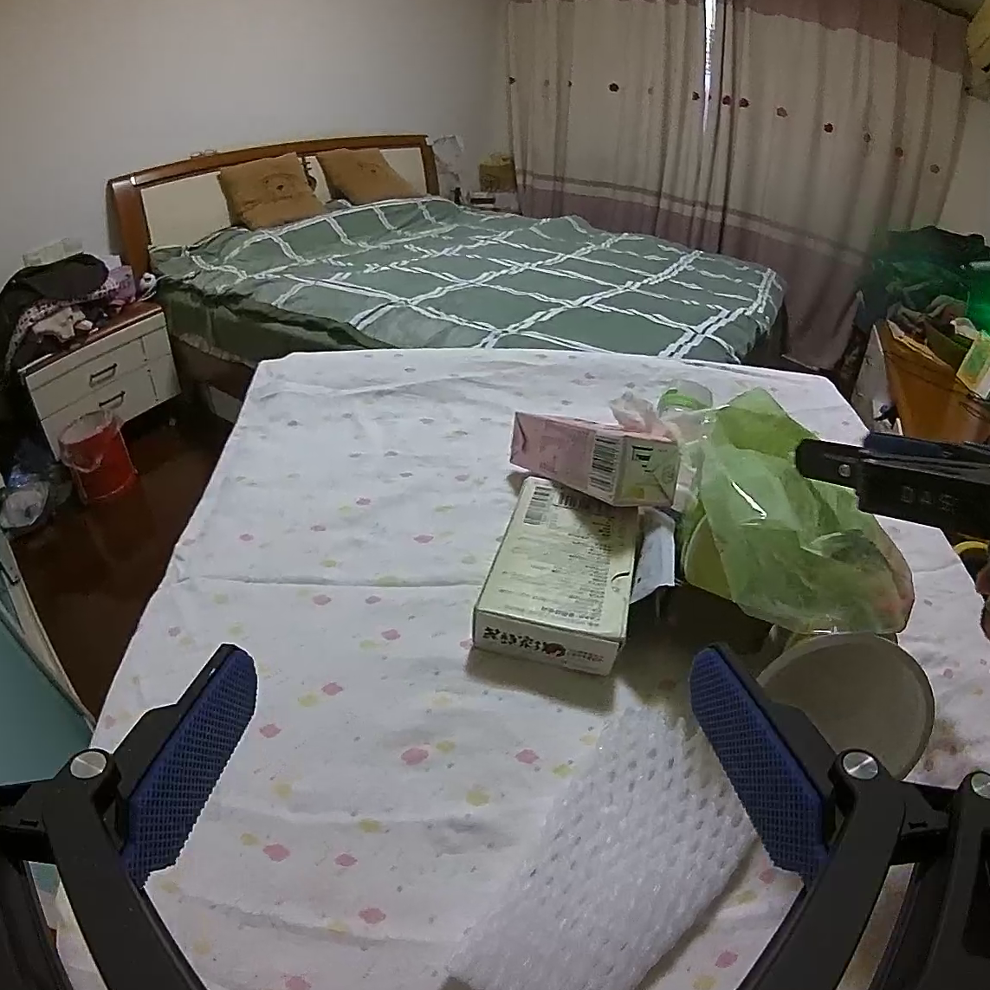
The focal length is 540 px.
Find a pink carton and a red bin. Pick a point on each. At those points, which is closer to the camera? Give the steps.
Pink carton: at (592, 456), depth ≈ 29.4 cm
Red bin: at (100, 456), depth ≈ 141.3 cm
Compare the depths: 29.4 < 141.3
Closer: pink carton
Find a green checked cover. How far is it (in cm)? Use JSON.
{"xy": [472, 281], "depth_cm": 144.4}
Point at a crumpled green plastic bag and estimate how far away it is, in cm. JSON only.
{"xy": [781, 524], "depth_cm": 18.5}
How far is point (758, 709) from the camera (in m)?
0.08
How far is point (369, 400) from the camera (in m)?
0.46
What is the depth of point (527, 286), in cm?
141.0
